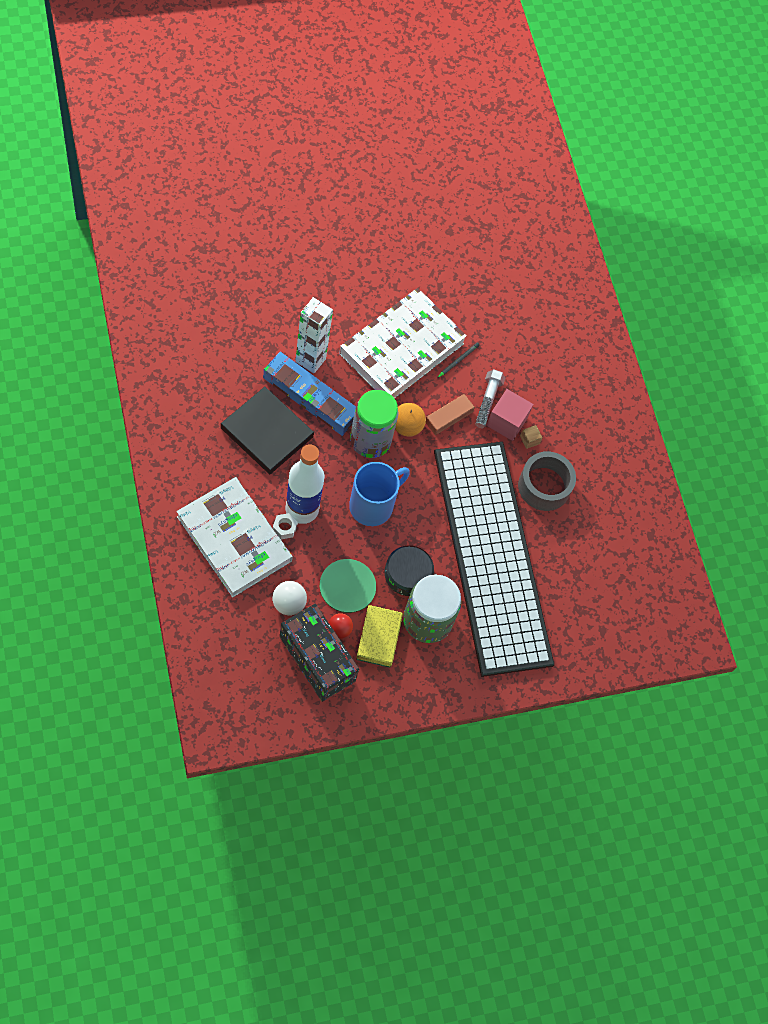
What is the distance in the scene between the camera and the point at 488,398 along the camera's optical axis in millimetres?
2757

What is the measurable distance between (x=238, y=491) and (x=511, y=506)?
491 millimetres

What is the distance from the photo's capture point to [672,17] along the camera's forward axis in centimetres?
426.4

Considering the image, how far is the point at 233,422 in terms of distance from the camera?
8.808 ft

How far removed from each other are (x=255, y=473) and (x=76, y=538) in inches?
36.27

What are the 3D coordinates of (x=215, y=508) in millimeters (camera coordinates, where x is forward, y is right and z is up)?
(2612, -296, 6)

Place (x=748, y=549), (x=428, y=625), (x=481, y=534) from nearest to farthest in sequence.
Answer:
(x=428, y=625) → (x=481, y=534) → (x=748, y=549)

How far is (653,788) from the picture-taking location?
11.019ft

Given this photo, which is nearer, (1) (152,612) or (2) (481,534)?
(2) (481,534)

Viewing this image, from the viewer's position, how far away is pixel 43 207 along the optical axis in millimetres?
3792

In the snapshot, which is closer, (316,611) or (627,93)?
(316,611)

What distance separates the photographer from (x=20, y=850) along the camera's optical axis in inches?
124.34

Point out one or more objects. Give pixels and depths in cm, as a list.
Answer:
- book (234, 536): 259.5 cm
- ball (289, 598): 252.7 cm

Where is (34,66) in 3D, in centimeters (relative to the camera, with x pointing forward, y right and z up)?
(396.1, -93.1, 118.7)

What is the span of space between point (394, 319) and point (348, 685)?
0.71m

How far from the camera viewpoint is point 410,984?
3.13 m

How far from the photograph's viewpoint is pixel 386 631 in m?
2.56

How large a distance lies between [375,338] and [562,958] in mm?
1405
